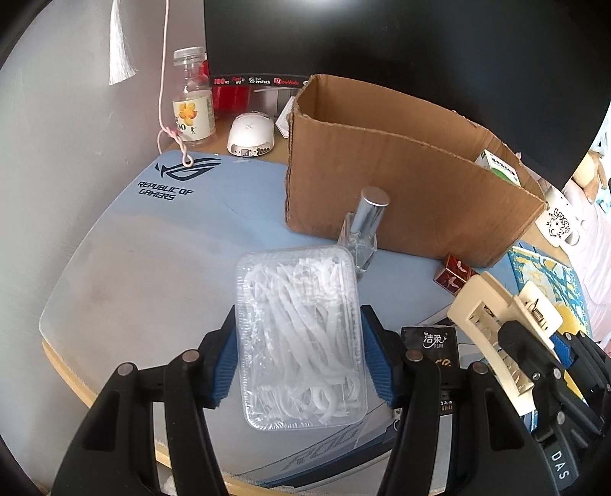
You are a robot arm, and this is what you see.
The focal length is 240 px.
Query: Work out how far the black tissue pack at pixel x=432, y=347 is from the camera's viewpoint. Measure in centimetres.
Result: approximately 13.1 centimetres
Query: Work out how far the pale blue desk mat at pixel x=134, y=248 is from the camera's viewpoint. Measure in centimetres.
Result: approximately 18.2 centimetres
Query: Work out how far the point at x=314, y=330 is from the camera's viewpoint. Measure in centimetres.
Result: approximately 9.9 centimetres
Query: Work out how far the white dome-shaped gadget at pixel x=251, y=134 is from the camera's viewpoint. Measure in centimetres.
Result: approximately 27.1 centimetres
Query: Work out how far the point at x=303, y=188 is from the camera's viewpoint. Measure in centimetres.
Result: approximately 16.2 centimetres
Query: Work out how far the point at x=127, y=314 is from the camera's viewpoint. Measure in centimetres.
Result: approximately 14.4 centimetres
